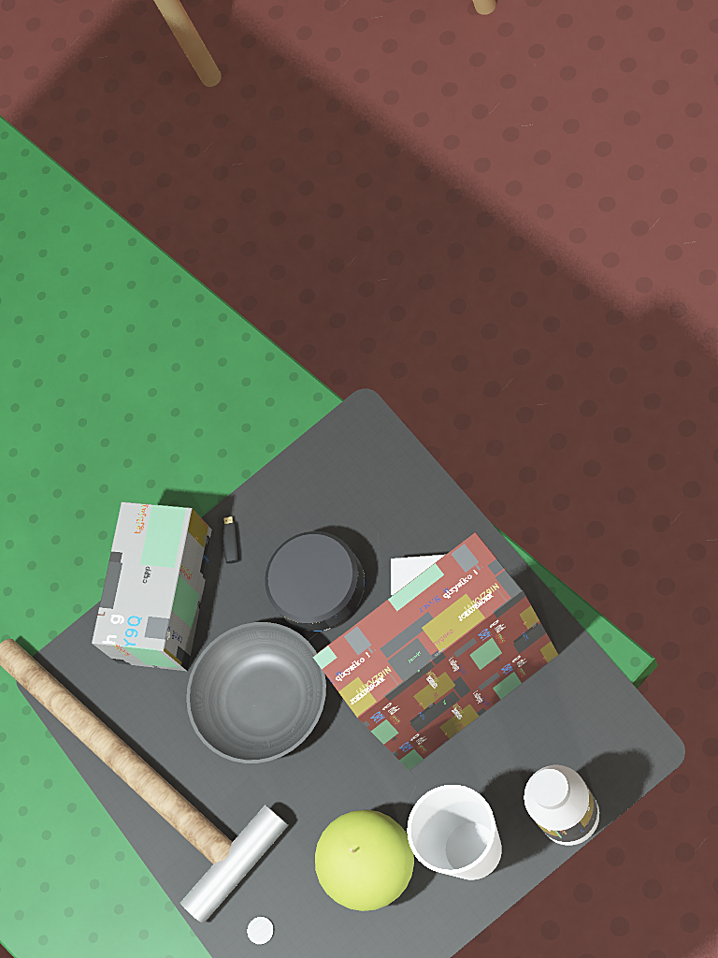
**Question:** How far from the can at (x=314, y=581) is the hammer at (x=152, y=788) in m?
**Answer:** approximately 0.23m

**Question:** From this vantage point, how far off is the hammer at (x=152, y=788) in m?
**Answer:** approximately 1.87m

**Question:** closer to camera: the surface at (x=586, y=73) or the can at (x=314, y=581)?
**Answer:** the can at (x=314, y=581)

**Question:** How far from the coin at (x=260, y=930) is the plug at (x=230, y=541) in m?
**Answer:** approximately 0.35m

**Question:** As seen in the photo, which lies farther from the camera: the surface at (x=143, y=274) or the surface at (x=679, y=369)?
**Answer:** the surface at (x=679, y=369)

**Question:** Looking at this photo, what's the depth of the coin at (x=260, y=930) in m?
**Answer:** approximately 1.83m

